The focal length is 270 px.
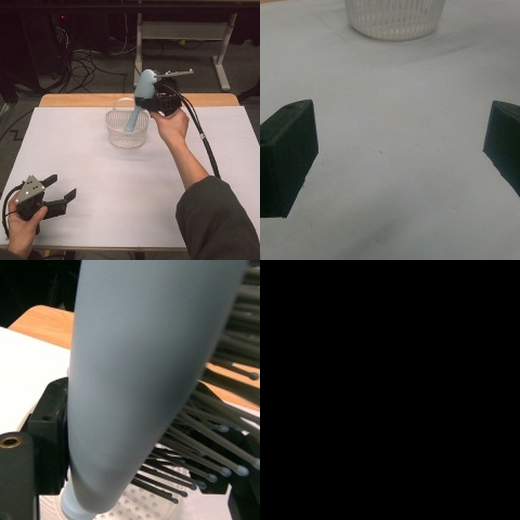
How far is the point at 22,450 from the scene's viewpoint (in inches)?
2.60

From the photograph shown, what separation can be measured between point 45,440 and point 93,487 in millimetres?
23

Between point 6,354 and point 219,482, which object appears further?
point 6,354

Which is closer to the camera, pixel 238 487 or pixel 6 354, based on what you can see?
pixel 238 487

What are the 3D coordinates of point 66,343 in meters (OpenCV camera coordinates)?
(-0.105, -0.077, 0.431)

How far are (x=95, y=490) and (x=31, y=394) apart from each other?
0.295 m

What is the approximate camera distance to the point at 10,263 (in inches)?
43.50

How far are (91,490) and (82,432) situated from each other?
0.092 ft

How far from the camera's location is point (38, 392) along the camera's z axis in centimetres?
35.3

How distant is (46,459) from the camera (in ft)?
0.250

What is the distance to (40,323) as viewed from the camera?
1.579 ft

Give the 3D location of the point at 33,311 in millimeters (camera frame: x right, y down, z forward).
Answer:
(-191, -155, 508)

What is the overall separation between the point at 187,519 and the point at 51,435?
202mm

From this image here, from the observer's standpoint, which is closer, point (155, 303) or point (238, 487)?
point (155, 303)

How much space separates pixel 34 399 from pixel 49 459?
0.289 metres

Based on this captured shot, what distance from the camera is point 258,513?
0.199ft

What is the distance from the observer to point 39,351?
1.332 ft

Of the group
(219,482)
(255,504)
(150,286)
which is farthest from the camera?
(219,482)

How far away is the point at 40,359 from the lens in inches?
15.48

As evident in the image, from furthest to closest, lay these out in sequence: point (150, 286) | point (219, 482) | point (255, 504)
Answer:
point (219, 482)
point (255, 504)
point (150, 286)

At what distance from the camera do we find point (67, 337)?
1.446ft

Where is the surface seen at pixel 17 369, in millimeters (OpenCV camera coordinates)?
(-170, -32, 387)
